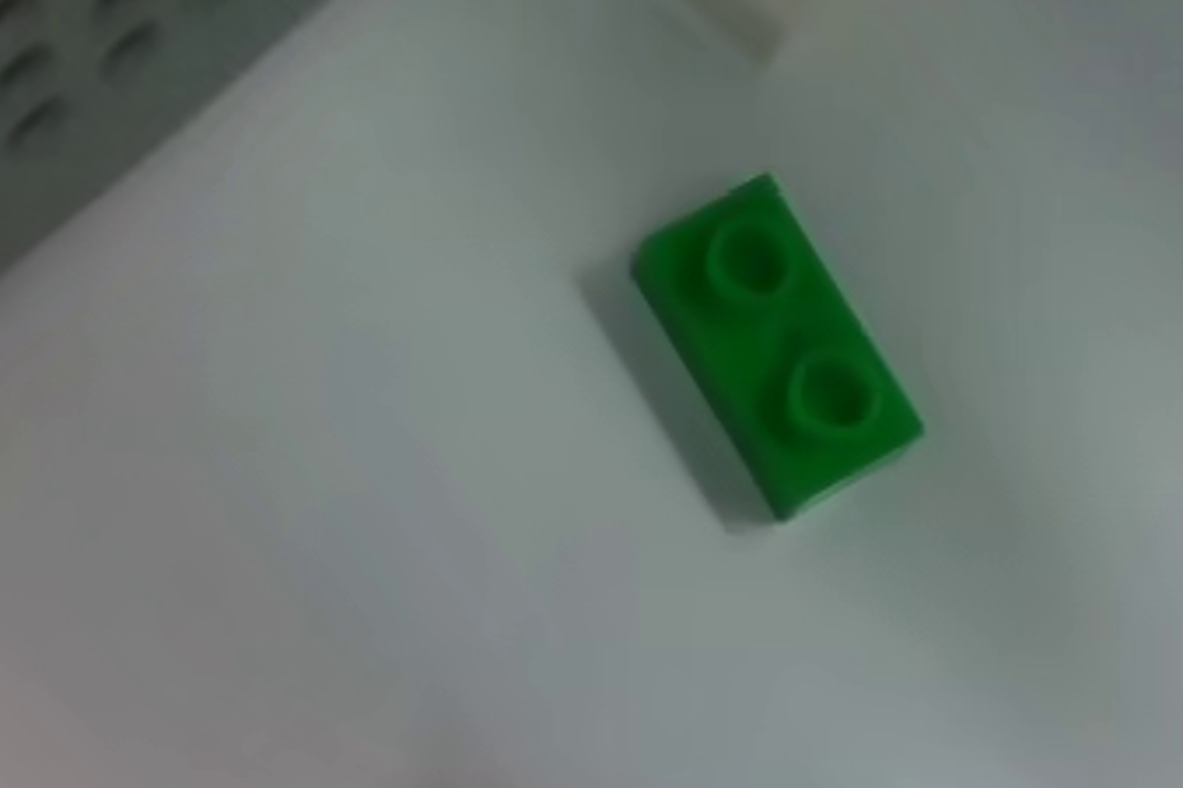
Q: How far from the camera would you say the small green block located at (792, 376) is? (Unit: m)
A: Measured from the camera, the small green block located at (792, 376) is 0.207 m away.
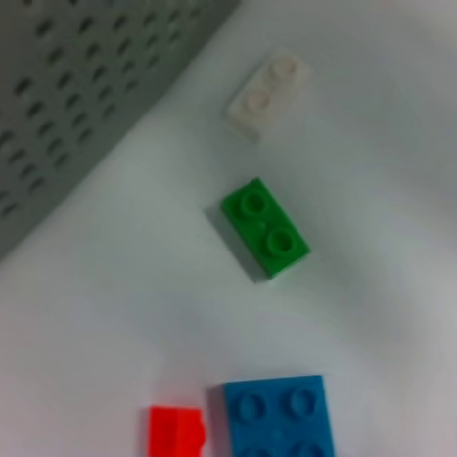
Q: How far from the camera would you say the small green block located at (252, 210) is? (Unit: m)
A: Measured from the camera, the small green block located at (252, 210) is 0.200 m away.
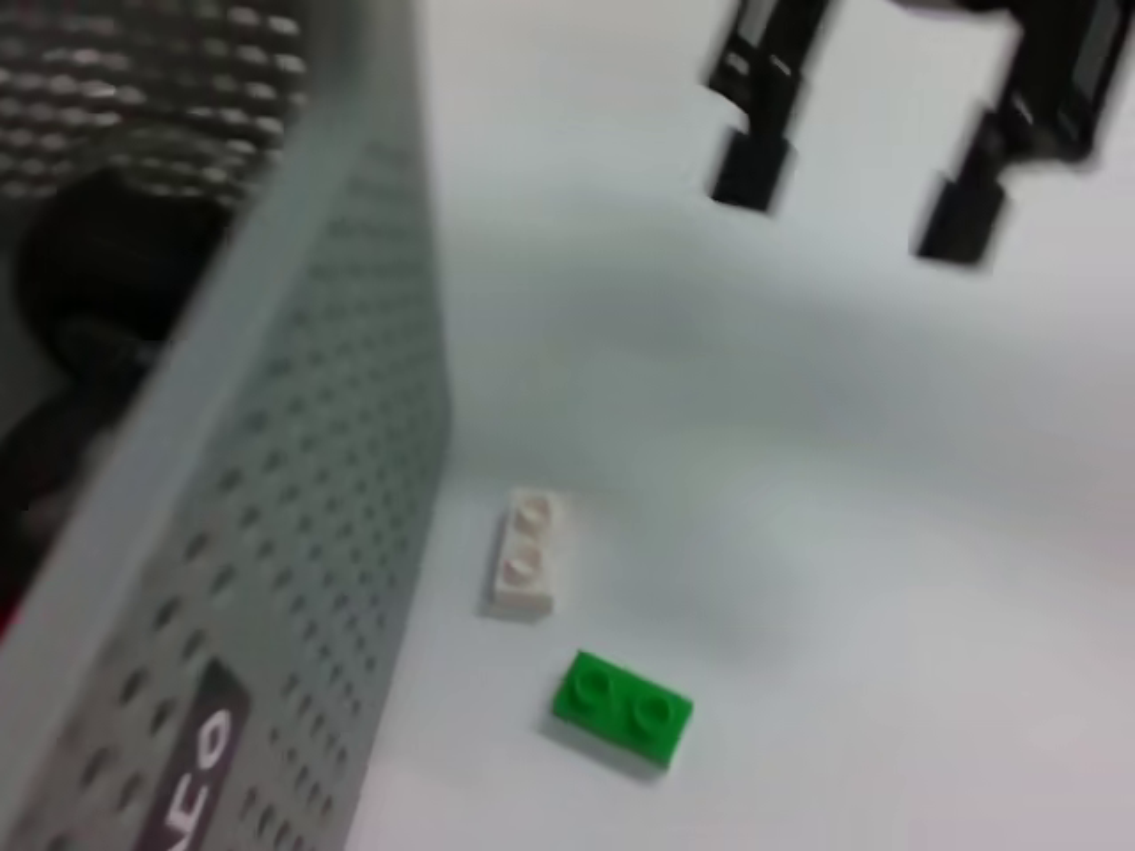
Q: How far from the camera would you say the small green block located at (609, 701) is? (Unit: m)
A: Measured from the camera, the small green block located at (609, 701) is 0.259 m away.
